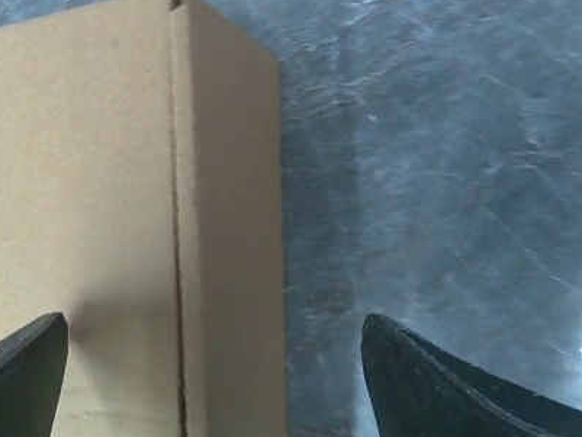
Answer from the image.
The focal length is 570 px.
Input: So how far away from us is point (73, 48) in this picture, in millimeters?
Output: 144 mm
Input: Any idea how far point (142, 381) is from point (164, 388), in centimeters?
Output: 0.6 cm
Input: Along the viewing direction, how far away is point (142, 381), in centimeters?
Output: 13.8 cm
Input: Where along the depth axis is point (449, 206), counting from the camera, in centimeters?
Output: 17.3 cm
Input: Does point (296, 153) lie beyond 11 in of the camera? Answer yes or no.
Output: No
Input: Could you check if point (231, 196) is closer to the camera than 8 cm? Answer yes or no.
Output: No
